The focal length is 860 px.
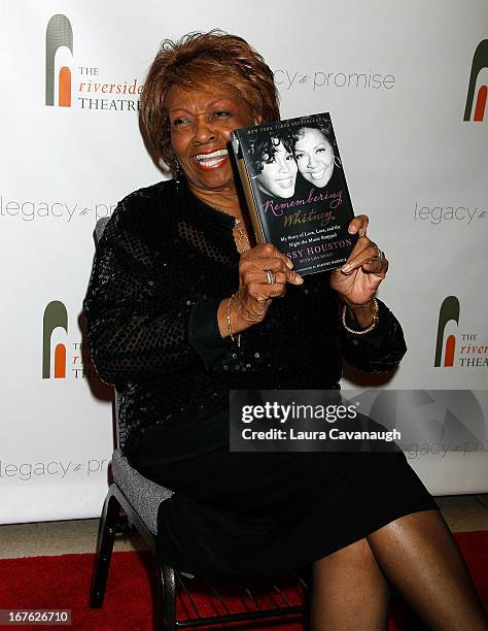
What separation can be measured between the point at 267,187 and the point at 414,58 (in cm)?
115

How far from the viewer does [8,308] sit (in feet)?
7.59

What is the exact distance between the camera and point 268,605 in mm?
2113

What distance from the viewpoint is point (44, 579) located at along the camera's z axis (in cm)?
221

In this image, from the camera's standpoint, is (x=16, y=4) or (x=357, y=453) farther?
(x=16, y=4)

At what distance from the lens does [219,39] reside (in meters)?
1.82

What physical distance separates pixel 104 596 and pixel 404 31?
5.63 ft

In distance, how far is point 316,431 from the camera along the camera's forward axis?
169 centimetres

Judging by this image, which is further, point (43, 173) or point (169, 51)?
point (43, 173)

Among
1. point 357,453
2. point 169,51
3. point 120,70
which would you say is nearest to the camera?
point 357,453

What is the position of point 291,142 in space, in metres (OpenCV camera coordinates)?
(0.09, -0.31, 1.53)

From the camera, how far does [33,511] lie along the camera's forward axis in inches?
97.7

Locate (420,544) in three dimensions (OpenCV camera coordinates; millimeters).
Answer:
(292, 379, 1421)

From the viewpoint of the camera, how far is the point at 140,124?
231 centimetres

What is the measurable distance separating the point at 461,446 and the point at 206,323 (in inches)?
59.7

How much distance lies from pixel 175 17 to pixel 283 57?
312 millimetres

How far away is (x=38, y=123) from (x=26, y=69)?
0.44 ft

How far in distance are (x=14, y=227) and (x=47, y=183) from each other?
5.7 inches

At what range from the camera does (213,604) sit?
2111mm

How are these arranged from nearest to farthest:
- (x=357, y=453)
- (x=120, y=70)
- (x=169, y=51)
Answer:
(x=357, y=453) < (x=169, y=51) < (x=120, y=70)

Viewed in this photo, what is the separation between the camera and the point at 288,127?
153cm

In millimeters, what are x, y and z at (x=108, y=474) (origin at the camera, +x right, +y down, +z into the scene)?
(-396, 465, 2512)

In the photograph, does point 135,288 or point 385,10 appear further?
point 385,10
